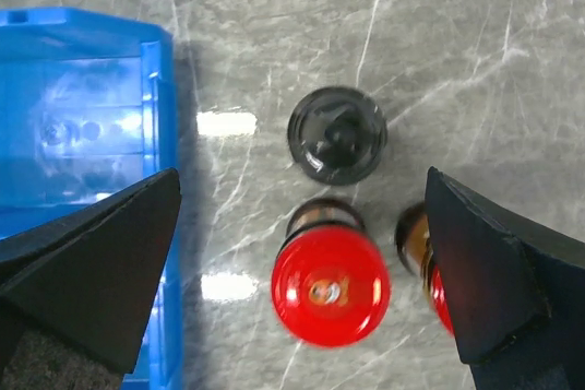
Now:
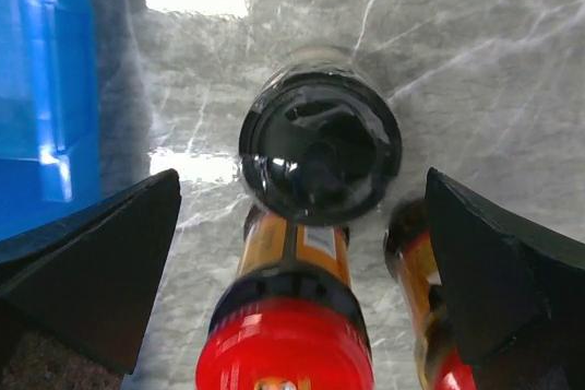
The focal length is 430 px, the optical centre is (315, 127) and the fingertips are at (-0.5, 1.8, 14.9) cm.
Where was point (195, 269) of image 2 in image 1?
[248, 285]
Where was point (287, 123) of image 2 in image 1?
[316, 117]
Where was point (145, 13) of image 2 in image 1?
[206, 88]
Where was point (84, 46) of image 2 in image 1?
[172, 108]
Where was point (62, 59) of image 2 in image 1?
[160, 118]
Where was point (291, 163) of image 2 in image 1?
[321, 141]
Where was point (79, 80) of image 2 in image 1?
[169, 130]
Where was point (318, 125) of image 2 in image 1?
[335, 116]
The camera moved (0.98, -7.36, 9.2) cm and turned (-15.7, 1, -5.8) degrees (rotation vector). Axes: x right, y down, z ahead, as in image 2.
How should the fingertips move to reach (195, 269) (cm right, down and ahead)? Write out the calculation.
In image 1: (248, 285)
Lens distortion: small
Corrected for the turn = (248, 285) rotated by (15.7, -1, 5.8) degrees = (235, 154)
Parallax in y = 154 − 269 = -115 px
Pixels from centre = 154 − 127 = 27 px
Depth = (focal length × move down − pixels from centre × move ahead) / parallax = (430 × (-7.36) − 27 × 9.2) / (-115) = (-3164.8 − 248.4) / (-115) = -3413.2 / (-115) = 29.7 cm
Right of the camera = (x − centre x) × depth / focal length = (195 − 315) × 29.7 / 430 = -8.3 cm
Down from the camera = (y − centre y) × depth / focal length = (269 − 127) × 29.7 / 430 = 9.8 cm
From the fingertips = (right, down, depth) − fingertips = (-8.3, 9.8, 29.7) − (-0.5, 1.8, 14.9) = (-7.8, 8.0, 14.8) cm
Between the fingers? no
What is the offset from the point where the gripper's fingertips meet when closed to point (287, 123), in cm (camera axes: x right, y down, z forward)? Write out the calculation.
In image 1: (316, 117)
Lens distortion: small
Corrected for the turn = (316, 117) rotated by (15.7, -1, 5.8) degrees = (316, -5)
Parallax in y = -5 − 123 = -128 px
Pixels from centre = -5 − 127 = -132 px
Depth = (focal length × move down − pixels from centre × move ahead) / parallax = (430 × (-7.36) − (-132) × 9.2) / (-128) = (-3164.8 − (-1214.4)) / (-128) = -1950.4 / (-128) = 15.2 cm
Right of the camera = (x − centre x) × depth / focal length = (287 − 315) × 15.2 / 430 = -1.0 cm
Down from the camera = (y − centre y) × depth / focal length = (123 − 127) × 15.2 / 430 = -0.1 cm
From the fingertips = (right, down, depth) − fingertips = (-1.0, -0.1, 15.2) − (-0.5, 1.8, 14.9) = (-0.5, -1.9, 0.3) cm
Between the fingers? no
